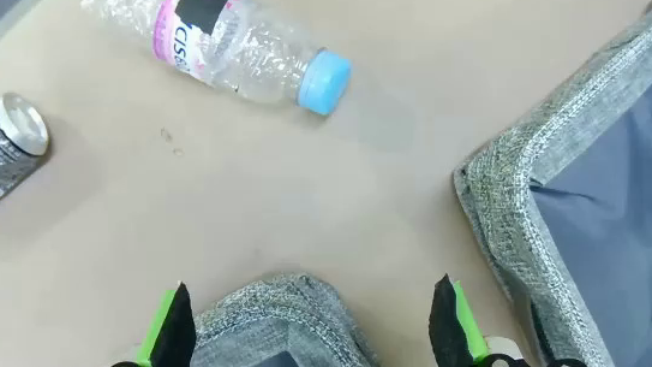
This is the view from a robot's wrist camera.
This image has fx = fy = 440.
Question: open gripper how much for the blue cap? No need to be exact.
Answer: approximately 1 inch

